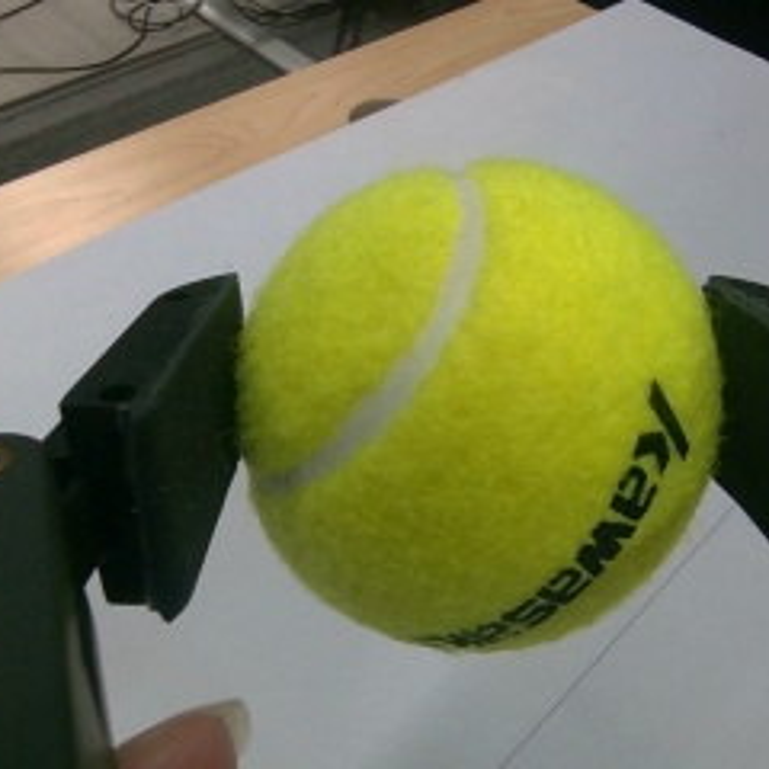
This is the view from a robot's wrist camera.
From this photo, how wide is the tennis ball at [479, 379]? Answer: It's about 6.6 cm across.
